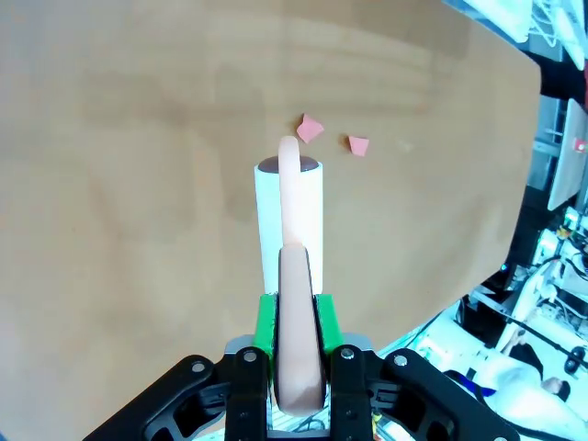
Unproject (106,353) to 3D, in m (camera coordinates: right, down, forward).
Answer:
(-0.187, 0.127, 0.278)

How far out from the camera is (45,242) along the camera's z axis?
0.711ft

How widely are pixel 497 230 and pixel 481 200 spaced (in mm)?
182

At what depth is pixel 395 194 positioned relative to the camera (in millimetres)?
435

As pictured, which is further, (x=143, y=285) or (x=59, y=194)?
(x=143, y=285)

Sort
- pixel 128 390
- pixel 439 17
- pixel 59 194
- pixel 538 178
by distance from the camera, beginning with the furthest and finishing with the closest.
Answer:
pixel 538 178 > pixel 439 17 > pixel 128 390 > pixel 59 194

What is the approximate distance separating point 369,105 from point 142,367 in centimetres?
38.2

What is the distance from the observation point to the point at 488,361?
0.743 meters

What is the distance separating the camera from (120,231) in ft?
0.829

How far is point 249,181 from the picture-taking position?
307 mm

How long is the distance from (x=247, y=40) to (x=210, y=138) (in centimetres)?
9.1

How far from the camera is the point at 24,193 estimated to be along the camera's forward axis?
195 millimetres

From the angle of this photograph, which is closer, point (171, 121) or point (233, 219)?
point (171, 121)

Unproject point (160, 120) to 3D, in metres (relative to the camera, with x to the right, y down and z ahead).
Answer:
(-0.106, -0.083, 0.241)

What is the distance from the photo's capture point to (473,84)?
46.5cm

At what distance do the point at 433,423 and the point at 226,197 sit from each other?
25.5cm

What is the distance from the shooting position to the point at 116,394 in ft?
0.977

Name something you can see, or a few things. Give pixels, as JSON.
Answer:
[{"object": "lint roller", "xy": [310, 211]}]
